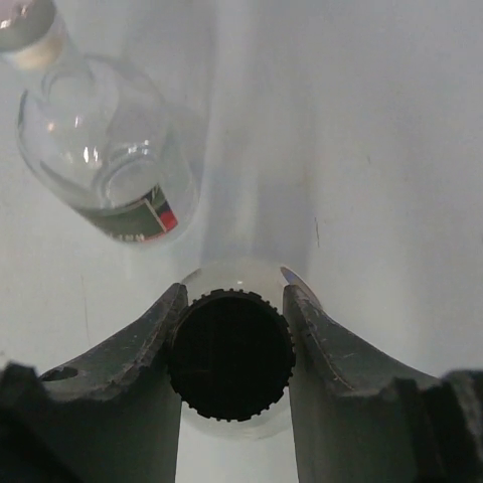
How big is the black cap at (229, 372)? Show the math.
Physical size ≈ 2.9 cm
Endpoints: (222, 418), (242, 291)
Apparent size = √((242 − 222)² + (418 − 291)²) = 129 px
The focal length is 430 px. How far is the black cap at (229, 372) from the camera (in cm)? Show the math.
Distance from the camera = focal length × physical size ÷ apparent size = 430 × 2.9 ÷ 129 = 9.7 cm
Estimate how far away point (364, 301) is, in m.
0.356
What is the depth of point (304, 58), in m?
0.421
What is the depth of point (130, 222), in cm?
29.9
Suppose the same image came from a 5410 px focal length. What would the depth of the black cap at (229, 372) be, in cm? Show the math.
Distance from the camera = focal length × physical size ÷ apparent size = 5410 × 2.9 ÷ 129 = 121.6 cm
